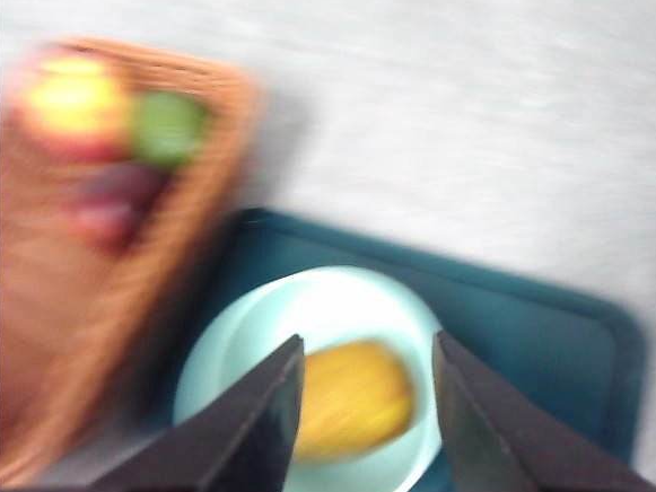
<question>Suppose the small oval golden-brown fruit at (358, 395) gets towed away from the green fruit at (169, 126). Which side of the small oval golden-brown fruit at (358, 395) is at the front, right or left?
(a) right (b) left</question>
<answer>(a) right</answer>
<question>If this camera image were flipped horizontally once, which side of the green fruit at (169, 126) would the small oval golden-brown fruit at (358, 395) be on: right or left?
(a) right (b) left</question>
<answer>(b) left</answer>
